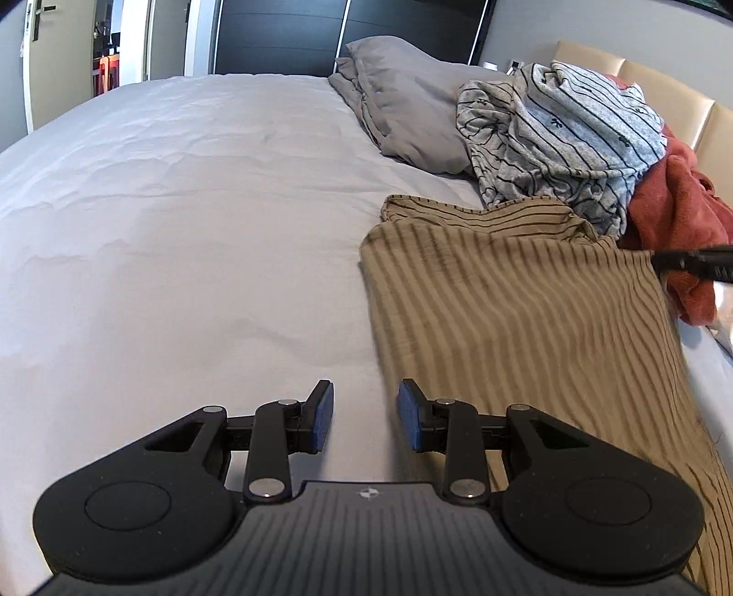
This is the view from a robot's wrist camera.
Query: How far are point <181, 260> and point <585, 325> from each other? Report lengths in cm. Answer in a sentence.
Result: The distance from point <181, 260> to point <585, 325> is 32.2 cm.
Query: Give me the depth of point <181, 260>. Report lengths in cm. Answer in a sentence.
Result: Along the camera's viewing axis, point <181, 260> is 24.0 cm out.
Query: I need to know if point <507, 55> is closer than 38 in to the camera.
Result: nope
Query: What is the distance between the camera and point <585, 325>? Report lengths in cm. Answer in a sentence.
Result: From the viewpoint of this photo, point <585, 325> is 22.6 cm away.
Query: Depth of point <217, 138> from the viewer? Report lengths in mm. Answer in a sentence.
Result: Point <217, 138> is at a depth of 449 mm.
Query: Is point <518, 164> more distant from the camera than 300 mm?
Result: yep
